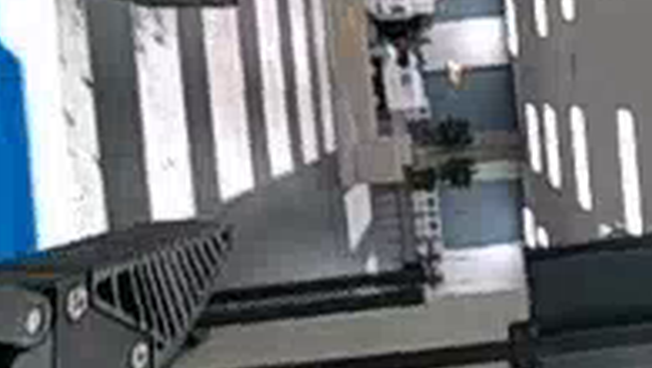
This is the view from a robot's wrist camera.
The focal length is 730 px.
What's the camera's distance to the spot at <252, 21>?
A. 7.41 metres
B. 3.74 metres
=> B
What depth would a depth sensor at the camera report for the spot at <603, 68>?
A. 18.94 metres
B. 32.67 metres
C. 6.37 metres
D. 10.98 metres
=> C
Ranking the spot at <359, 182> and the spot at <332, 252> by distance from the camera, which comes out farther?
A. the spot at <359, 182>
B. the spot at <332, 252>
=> A
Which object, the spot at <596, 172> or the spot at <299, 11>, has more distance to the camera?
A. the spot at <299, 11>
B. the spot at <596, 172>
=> B
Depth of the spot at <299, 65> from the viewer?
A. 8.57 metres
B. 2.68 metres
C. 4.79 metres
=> C
